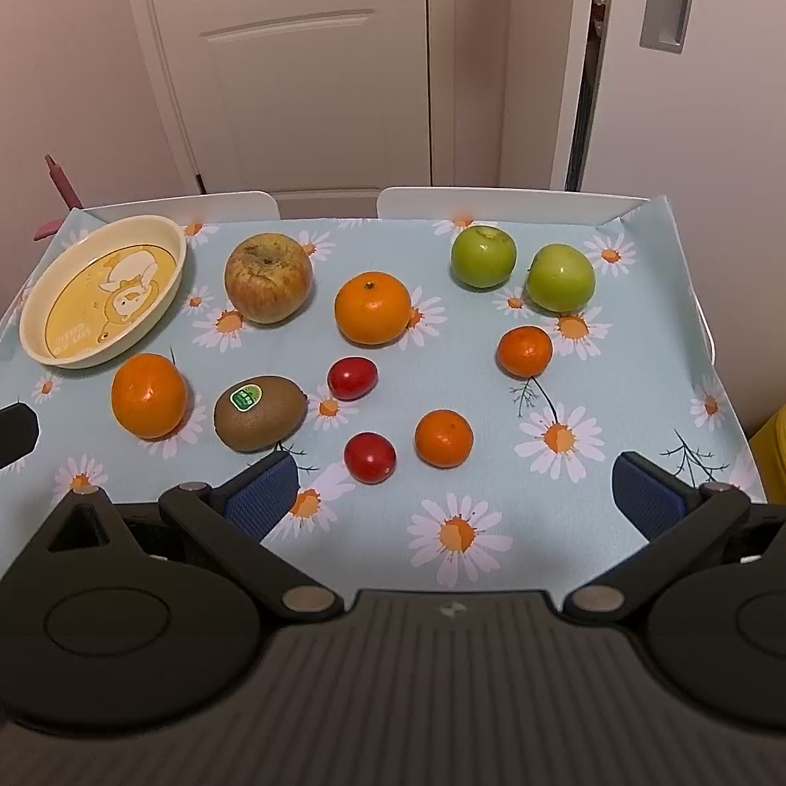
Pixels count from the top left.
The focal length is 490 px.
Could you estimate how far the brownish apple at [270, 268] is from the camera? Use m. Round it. It's roughly 0.35 m from the lens.
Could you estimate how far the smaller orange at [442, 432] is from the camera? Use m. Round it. It's roughly 0.30 m from the lens.
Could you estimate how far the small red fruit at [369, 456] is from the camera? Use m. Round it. It's roughly 0.29 m from the lens.
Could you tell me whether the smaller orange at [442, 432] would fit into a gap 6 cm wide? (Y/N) Y.
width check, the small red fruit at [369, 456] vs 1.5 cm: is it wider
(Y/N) Y.
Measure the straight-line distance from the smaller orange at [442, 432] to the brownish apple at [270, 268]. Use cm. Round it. 18 cm
